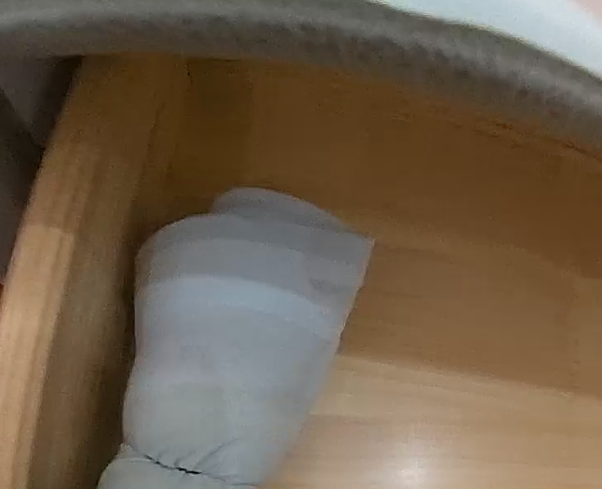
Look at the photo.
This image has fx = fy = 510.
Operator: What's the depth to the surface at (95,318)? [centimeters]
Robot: 12.2 cm
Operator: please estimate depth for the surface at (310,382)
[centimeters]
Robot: 12.7 cm
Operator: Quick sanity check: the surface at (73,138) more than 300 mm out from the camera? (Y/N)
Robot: N
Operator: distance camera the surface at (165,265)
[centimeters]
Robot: 12.6 cm
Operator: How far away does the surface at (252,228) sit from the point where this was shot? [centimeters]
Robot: 13.1 cm
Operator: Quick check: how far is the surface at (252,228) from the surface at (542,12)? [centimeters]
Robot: 9.2 cm
